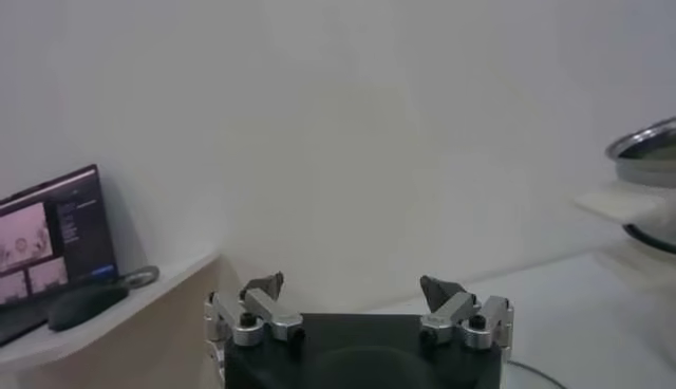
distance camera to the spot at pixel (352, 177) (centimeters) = 65.8
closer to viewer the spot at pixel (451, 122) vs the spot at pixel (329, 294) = spot at pixel (451, 122)
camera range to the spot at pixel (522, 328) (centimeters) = 47.5
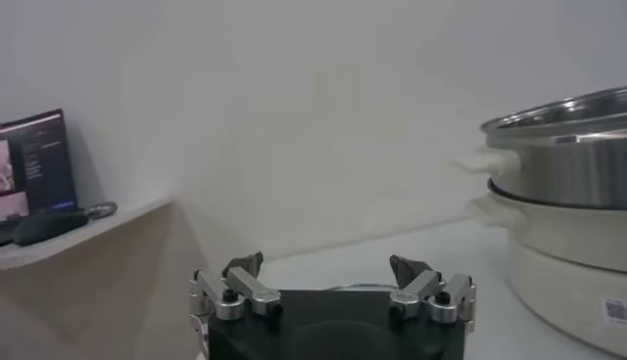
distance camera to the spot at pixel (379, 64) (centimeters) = 66.2
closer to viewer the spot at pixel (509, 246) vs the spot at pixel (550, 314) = spot at pixel (550, 314)
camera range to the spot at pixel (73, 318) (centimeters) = 87.8
